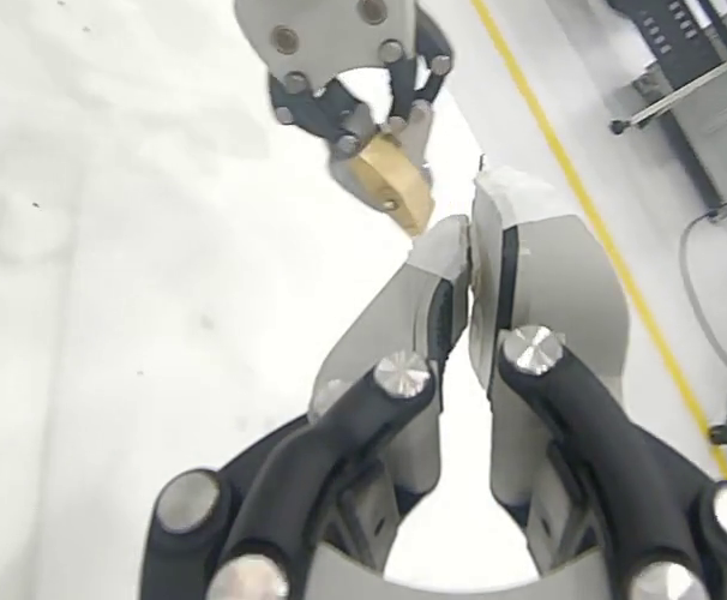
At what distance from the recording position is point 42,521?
0.293m

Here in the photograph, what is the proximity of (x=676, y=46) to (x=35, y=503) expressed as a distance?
115.83 inches

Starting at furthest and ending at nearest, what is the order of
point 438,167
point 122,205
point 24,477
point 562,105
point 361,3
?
point 562,105, point 438,167, point 122,205, point 24,477, point 361,3

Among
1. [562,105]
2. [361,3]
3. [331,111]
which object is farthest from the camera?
[562,105]

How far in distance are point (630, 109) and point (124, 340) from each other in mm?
3132

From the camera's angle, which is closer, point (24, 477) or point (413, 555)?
point (24, 477)

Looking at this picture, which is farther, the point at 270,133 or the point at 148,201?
the point at 270,133

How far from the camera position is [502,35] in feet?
7.360

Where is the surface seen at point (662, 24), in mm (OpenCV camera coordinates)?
(1419, -1291, 2393)

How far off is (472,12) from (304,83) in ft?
7.339

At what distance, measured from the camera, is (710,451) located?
1.979 meters

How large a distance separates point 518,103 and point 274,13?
210.0cm

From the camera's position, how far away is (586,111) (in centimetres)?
247.4

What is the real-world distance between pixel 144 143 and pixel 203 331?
129mm

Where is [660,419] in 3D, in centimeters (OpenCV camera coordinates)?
(99.0, 40.1, 185.7)

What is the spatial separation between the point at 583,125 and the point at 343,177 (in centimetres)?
246.5

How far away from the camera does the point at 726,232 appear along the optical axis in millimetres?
2990

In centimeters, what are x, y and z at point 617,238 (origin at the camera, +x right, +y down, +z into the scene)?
(102.8, -24.2, 219.2)

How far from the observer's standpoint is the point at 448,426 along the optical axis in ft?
1.472

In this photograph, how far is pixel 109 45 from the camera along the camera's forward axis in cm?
38.3

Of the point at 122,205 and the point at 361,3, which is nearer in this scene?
the point at 361,3

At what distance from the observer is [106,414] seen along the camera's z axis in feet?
1.051

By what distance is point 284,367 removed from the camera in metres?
0.385
